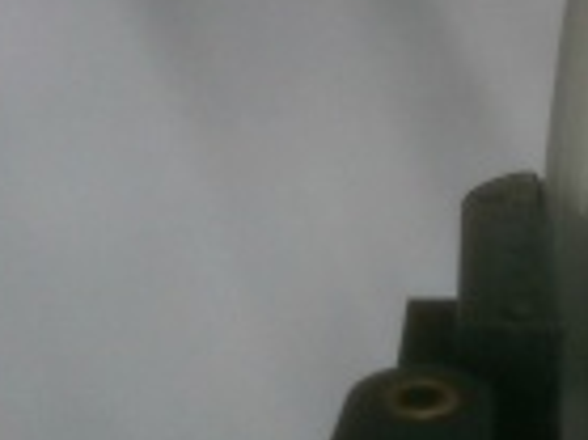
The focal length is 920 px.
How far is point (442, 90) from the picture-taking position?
0.212 m

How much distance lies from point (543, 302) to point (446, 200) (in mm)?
130

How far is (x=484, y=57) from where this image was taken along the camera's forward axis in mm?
212

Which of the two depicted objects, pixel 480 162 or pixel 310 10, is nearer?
pixel 480 162

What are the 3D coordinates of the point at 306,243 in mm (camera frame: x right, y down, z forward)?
(4, 5, 209)

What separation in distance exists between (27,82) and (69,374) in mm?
73

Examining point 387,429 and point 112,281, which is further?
point 112,281

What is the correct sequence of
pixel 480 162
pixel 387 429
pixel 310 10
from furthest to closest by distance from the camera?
pixel 310 10
pixel 480 162
pixel 387 429

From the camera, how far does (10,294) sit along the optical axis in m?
0.223

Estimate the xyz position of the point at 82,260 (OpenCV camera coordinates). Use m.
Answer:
(-0.046, 0.009, 0.221)

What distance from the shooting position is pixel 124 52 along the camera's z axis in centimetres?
23.6

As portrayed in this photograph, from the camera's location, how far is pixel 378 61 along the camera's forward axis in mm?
218

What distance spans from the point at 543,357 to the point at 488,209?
22 millimetres

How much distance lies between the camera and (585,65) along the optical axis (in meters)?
0.092

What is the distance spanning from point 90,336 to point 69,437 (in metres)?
0.022

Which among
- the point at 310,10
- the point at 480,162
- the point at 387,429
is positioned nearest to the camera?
the point at 387,429

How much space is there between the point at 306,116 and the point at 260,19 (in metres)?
0.030

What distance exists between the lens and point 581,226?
0.089 metres

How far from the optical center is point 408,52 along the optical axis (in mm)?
217

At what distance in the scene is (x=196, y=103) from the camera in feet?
0.743

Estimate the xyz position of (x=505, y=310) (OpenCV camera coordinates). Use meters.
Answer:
(0.017, 0.007, 0.073)

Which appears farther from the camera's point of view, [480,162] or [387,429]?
[480,162]

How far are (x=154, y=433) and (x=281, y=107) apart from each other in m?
0.077
